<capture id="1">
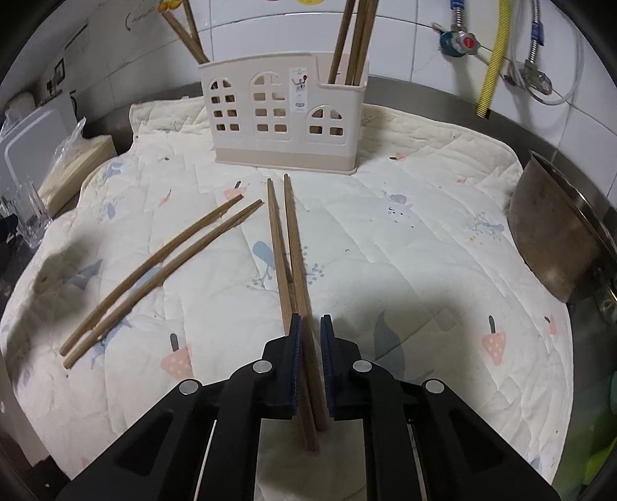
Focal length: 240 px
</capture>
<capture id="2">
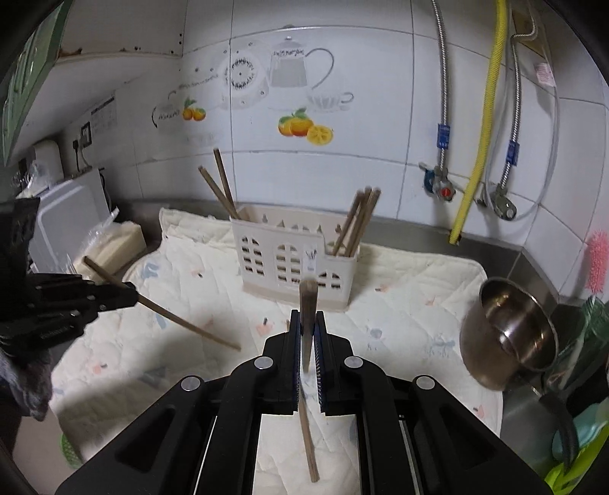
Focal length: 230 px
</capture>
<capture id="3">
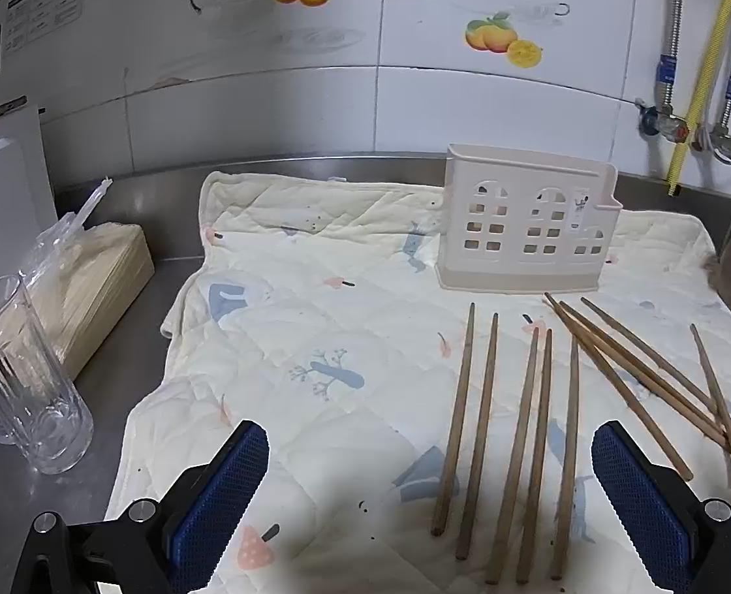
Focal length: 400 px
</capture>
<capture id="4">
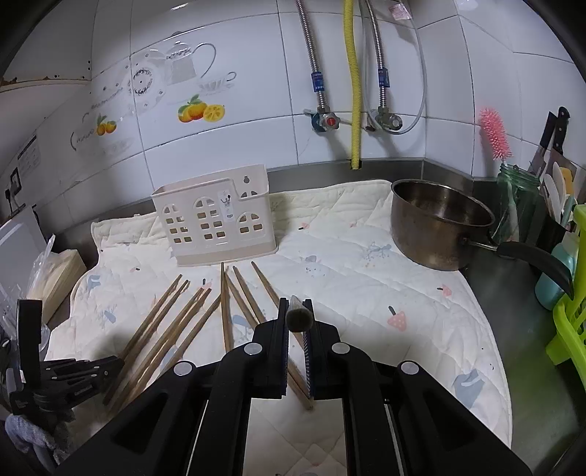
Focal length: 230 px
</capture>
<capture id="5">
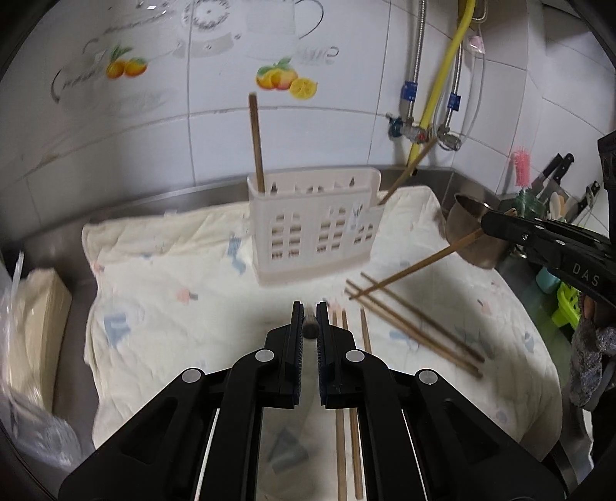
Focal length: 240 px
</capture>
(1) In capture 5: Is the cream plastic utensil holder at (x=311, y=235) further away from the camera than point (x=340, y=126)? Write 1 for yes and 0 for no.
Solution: 0
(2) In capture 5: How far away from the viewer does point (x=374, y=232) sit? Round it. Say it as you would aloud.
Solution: Thirty-six centimetres
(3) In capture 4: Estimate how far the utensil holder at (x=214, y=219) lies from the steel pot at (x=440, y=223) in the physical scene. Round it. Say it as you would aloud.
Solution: Thirty-two centimetres
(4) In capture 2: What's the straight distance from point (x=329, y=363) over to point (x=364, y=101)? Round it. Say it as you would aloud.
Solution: Thirty-nine centimetres
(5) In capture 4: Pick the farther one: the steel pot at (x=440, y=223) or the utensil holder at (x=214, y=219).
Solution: The utensil holder
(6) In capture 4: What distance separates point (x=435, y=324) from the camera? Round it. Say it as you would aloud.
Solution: Twenty-one centimetres
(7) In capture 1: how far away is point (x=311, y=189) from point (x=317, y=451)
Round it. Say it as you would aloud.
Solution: Twenty-three centimetres
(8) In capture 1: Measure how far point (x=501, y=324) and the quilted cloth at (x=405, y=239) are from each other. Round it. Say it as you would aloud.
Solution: Eleven centimetres
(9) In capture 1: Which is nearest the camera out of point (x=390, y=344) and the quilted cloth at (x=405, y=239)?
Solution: Point (x=390, y=344)
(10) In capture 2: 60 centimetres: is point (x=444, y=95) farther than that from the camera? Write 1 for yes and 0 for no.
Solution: 0
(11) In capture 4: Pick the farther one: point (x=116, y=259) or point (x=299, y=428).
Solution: Point (x=116, y=259)
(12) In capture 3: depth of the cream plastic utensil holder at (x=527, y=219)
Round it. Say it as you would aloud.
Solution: Thirty-six centimetres
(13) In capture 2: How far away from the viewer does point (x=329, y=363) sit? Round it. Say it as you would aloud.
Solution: Eight centimetres
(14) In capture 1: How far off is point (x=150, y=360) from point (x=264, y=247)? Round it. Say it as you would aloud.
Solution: Twelve centimetres
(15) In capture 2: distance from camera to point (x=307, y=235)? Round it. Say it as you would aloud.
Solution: Thirty-one centimetres
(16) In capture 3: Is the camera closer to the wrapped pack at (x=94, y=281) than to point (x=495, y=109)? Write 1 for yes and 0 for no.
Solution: 1
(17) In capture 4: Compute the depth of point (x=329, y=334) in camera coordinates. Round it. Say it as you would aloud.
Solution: Nine centimetres
